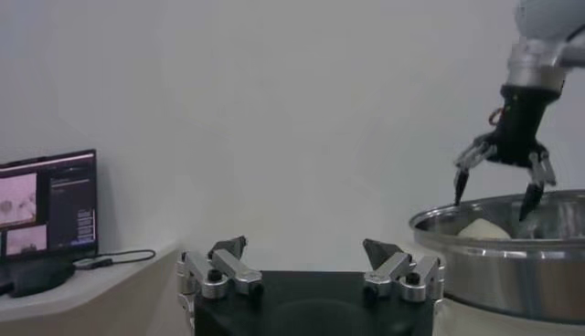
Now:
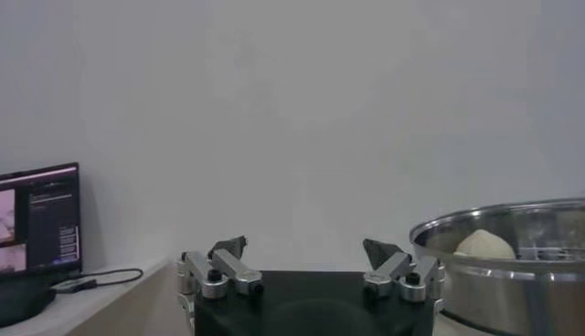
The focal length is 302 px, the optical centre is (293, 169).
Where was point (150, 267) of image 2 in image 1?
[162, 249]
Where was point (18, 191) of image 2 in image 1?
[40, 175]
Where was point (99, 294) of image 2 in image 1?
[114, 271]
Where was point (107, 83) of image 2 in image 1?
[124, 73]
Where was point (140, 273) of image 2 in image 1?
[153, 253]
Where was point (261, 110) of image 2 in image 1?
[272, 101]
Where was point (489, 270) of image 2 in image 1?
[484, 250]
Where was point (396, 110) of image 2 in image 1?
[403, 104]
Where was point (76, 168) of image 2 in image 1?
[94, 154]
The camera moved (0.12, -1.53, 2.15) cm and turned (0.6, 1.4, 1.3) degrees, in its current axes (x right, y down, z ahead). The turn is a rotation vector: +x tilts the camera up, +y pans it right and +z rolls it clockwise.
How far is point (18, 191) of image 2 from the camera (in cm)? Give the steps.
In image 1: (40, 175)
Lens distortion: small
With the camera's turn undone = (40, 175) rotated by (-0.6, -1.4, -1.3) degrees = (27, 184)
Shift in x = 27 - 18 = 9 px, too small to triangulate
Depth ≈ 69.6 cm
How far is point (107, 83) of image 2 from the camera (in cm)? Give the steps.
In image 1: (124, 73)
Lens distortion: small
With the camera's turn undone = (124, 73) rotated by (-0.6, -1.4, -1.3) degrees = (113, 79)
Shift in x = 113 - 107 = 6 px, too small to triangulate
Depth ≈ 71.8 cm
